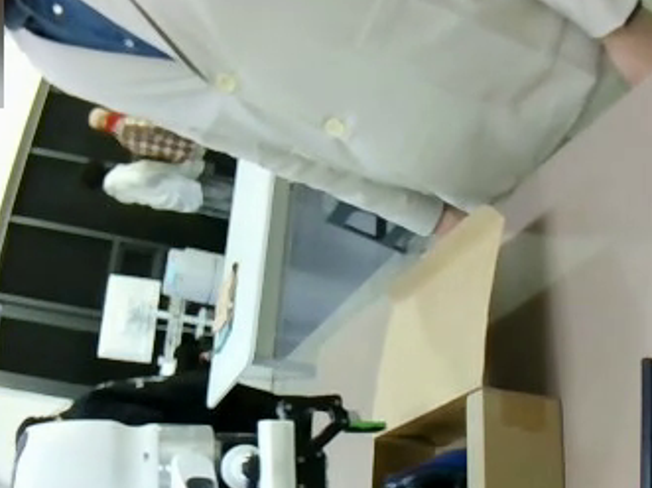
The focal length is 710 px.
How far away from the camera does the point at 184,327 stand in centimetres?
510.0

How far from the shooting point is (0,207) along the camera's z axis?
6.14 meters

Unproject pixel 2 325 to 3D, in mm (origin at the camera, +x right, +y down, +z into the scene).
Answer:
(-2861, 660, 5919)

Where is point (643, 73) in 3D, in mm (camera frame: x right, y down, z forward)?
(300, -170, 634)

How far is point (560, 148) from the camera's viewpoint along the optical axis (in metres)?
0.77

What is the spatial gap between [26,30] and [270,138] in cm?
30.4

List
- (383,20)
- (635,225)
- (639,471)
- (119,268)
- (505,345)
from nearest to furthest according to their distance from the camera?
(639,471), (635,225), (383,20), (505,345), (119,268)

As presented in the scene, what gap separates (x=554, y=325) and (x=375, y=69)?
11.88 inches

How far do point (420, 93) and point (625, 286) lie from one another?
281 millimetres

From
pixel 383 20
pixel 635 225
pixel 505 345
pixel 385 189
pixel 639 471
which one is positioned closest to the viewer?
pixel 639 471

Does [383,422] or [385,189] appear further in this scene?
[385,189]

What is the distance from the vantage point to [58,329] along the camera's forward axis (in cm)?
608.5

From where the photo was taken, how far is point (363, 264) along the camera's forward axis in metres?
3.67

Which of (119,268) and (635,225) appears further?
(119,268)

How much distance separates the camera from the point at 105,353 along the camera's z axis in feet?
15.85

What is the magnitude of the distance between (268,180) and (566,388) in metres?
1.63

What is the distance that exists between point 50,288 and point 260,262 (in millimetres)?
4761

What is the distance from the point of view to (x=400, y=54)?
0.68 meters

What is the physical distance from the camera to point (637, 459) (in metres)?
0.51

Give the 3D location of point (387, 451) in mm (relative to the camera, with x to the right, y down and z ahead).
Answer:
(69, 234, 790)

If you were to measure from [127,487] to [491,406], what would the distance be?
31.5 centimetres

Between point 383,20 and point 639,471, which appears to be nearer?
point 639,471

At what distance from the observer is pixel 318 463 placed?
0.64 metres
